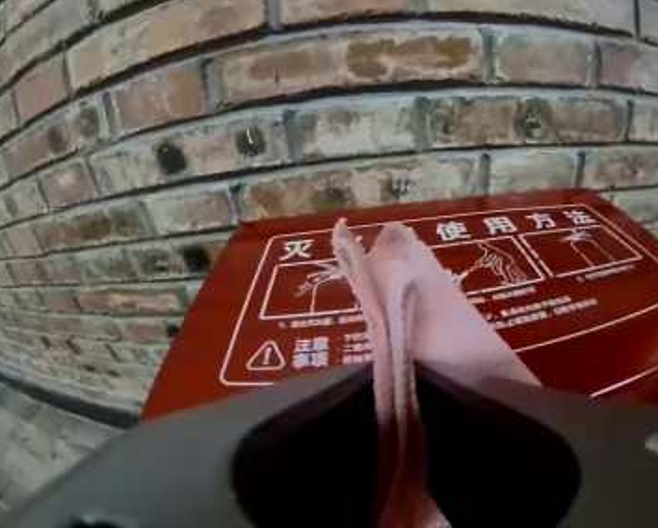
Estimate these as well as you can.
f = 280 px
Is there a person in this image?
nope

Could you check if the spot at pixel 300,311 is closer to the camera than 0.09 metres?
nope

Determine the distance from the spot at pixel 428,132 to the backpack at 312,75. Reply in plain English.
I'd need a view that shows the backpack, and this one doesn't.

